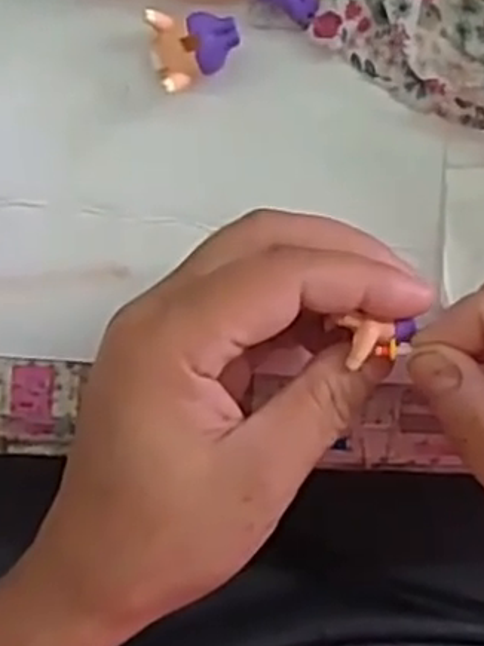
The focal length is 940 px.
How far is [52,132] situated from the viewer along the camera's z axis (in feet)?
1.04

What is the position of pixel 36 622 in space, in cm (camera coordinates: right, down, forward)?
(-5.4, 8.0, 26.6)

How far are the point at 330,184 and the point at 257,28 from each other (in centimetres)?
5.7

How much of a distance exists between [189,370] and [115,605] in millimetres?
65

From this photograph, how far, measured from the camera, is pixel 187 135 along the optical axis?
0.32 meters

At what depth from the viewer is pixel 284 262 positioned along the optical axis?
26.6 cm

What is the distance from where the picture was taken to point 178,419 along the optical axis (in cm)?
25.7

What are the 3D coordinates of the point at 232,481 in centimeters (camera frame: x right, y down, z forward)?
(-0.2, 4.2, 25.9)

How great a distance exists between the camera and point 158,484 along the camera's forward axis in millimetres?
255

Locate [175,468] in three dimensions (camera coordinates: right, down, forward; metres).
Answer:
(-0.017, 0.038, 0.256)

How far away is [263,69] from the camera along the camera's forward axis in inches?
12.29

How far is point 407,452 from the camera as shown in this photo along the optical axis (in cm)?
32.9

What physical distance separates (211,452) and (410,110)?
5.24 inches

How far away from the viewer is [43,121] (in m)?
0.32

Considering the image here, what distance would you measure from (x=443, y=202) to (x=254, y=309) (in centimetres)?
9.1

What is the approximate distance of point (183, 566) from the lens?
0.26 meters
